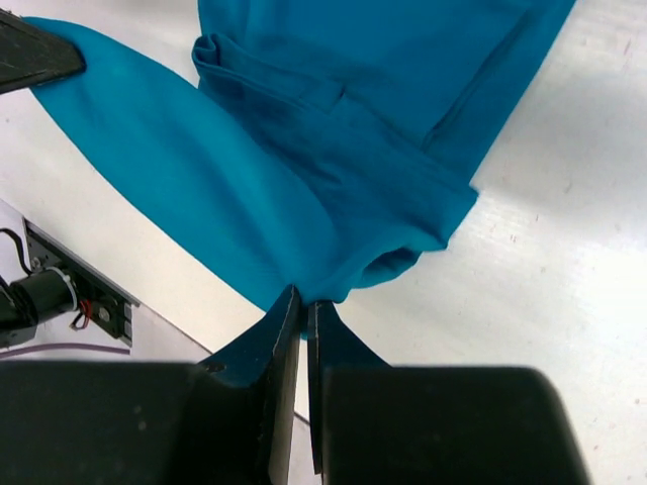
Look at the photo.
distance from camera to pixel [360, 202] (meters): 0.26
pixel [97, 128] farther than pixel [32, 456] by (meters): 0.17
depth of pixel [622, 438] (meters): 0.24
